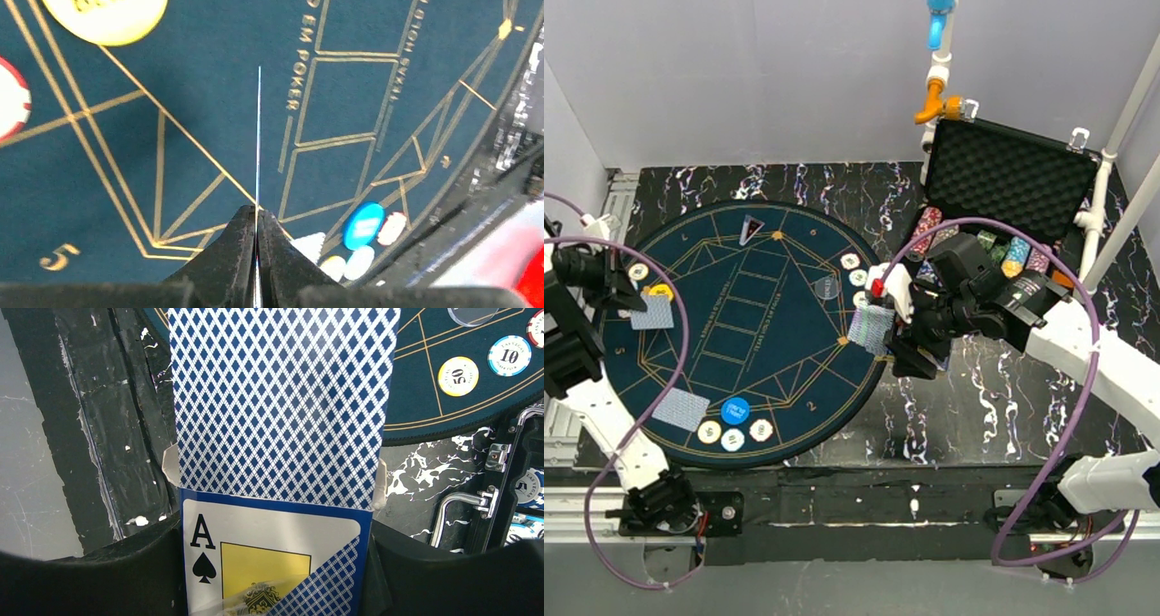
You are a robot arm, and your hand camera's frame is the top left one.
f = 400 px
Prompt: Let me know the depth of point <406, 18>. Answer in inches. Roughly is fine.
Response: The depth is 11 in.

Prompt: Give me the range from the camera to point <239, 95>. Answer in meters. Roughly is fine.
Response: 0.22 m from the camera.

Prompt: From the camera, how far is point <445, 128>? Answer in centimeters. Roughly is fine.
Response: Roughly 40 cm from the viewpoint.

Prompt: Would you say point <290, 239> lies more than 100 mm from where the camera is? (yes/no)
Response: Yes.

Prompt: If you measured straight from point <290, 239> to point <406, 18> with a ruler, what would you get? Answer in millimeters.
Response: Best guess: 187 mm.

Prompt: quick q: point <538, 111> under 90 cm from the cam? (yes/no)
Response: Yes.

